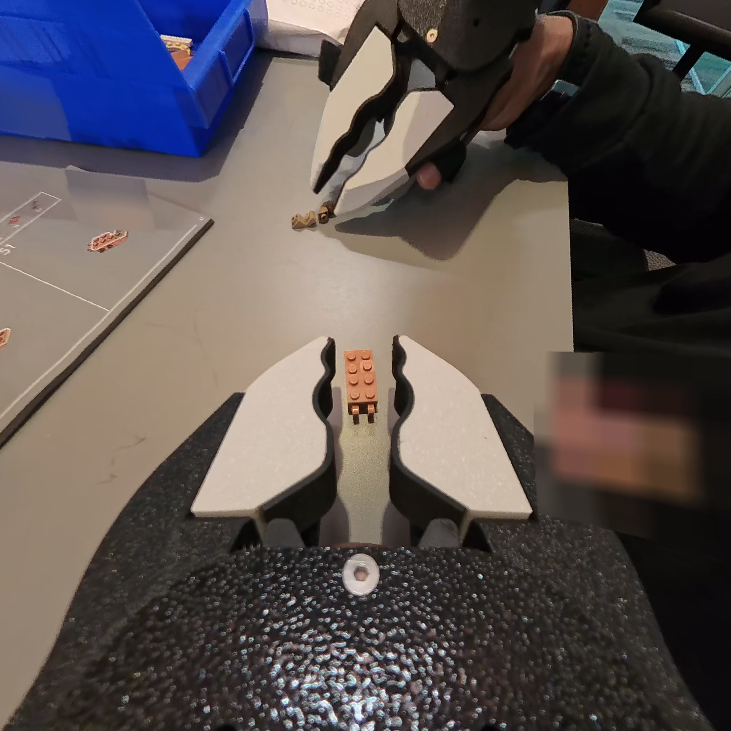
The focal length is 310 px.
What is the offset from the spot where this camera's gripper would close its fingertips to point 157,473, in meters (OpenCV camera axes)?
(-0.046, 0.035, -0.074)

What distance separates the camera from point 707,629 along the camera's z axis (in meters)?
0.148

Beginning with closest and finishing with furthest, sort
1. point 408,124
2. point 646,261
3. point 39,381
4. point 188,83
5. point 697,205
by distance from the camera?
1. point 39,381
2. point 408,124
3. point 188,83
4. point 697,205
5. point 646,261

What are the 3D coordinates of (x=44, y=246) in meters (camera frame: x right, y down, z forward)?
(-0.212, -0.078, 0.202)

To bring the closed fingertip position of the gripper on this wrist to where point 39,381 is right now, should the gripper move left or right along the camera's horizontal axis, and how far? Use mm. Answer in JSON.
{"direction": "left", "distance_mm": 172}

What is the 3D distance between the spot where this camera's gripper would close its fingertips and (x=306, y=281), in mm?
88

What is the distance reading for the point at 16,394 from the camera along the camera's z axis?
159mm

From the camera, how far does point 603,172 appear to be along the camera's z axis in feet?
0.845

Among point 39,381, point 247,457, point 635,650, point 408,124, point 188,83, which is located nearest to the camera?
point 635,650

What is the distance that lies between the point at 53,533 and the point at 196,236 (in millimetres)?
184

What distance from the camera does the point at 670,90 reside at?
0.743ft

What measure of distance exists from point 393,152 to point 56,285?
0.225 metres

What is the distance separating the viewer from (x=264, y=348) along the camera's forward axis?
18.4cm

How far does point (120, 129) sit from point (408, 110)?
22.3 cm

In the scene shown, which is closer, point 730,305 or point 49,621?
point 49,621

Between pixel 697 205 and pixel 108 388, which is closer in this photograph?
pixel 108 388

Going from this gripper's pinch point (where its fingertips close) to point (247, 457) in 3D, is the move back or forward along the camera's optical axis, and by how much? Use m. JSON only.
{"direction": "back", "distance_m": 0.070}

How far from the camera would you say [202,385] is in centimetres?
17.2

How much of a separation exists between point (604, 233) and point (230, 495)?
41.4 cm

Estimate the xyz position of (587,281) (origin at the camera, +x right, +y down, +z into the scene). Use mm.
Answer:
(179, -68, 248)

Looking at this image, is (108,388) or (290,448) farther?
(108,388)

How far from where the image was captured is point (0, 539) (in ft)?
0.445

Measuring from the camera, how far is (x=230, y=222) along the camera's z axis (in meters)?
0.226

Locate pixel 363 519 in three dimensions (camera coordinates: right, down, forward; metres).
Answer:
(-0.001, 0.074, 0.148)

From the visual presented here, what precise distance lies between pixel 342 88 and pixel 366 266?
0.107 m

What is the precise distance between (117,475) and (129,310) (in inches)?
3.93

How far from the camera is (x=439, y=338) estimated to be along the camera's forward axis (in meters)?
0.194
